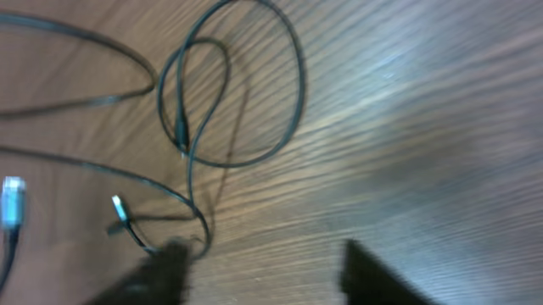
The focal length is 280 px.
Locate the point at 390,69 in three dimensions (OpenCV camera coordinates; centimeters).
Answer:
(8.6, -5.8, 19.4)

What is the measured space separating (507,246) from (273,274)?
0.183 metres

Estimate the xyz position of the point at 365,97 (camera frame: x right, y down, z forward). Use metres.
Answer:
(0.071, -0.040, 0.204)

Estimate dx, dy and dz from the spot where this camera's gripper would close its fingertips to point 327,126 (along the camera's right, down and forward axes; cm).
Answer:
(4.7, -5.4, 12.5)

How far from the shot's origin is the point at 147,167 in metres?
0.314

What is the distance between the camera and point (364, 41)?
19.8 centimetres

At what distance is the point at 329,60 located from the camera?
21.1cm

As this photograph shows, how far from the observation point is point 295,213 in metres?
0.244

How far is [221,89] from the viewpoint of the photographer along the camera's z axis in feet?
0.839

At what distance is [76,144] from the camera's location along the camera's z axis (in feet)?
1.196

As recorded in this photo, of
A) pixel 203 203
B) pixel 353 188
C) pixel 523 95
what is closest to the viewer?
pixel 523 95

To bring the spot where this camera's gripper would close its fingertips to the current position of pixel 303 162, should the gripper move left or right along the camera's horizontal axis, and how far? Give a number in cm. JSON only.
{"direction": "right", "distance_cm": 2.9}

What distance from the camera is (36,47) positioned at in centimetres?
36.9

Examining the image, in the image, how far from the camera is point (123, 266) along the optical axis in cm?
36.4

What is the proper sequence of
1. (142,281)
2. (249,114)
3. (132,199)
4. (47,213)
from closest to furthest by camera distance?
(142,281) → (249,114) → (132,199) → (47,213)

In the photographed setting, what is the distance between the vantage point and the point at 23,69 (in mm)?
391

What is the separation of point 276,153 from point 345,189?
6.6 centimetres

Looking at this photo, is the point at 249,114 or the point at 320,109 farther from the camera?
the point at 249,114

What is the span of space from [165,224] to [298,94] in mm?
213

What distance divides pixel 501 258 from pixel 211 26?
28.7cm

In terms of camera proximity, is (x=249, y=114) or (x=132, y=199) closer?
(x=249, y=114)

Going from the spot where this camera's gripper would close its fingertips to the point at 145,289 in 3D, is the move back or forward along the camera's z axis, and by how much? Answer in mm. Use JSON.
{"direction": "back", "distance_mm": 32}

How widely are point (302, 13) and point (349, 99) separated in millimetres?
77

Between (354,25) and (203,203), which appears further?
(203,203)

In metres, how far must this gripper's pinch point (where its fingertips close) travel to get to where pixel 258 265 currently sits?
0.191

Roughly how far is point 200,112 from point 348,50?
14.7 cm

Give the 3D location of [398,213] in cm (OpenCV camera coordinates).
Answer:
(9.8, 4.7, 20.7)
